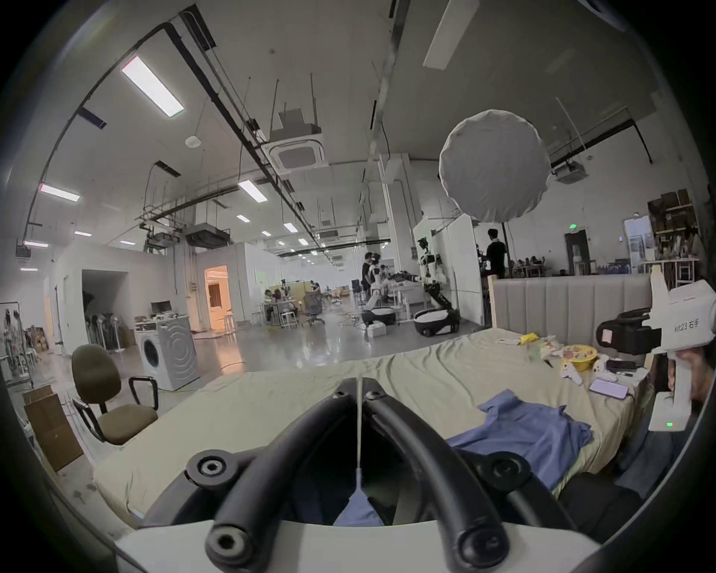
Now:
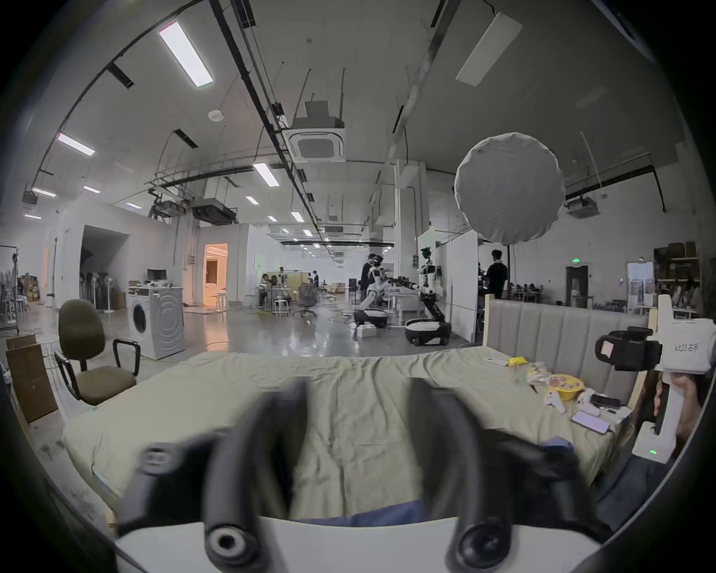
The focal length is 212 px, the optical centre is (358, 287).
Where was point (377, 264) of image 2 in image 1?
[375, 262]
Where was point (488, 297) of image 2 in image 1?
[491, 278]
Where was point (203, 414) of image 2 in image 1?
[228, 437]
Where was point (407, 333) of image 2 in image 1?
[417, 326]
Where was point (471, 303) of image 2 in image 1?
[475, 285]
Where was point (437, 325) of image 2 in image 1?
[446, 313]
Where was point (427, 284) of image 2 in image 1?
[429, 274]
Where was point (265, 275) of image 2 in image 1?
[268, 291]
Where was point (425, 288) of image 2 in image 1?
[428, 278]
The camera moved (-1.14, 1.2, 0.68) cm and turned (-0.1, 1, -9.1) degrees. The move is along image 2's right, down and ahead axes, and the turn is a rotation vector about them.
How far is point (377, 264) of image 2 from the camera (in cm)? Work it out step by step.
Match in image 1: (375, 262)
Lens distortion: small
With the camera's turn undone = (375, 262) rotated by (0.1, -1, 9.1) degrees = (375, 264)
Disparity in x = 375 − 377 = -2 px, too small to triangulate
Depth ≈ 453.1 cm
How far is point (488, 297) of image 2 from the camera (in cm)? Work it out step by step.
Match in image 1: (491, 278)
Lens distortion: too large to triangulate
Depth ≈ 136.1 cm
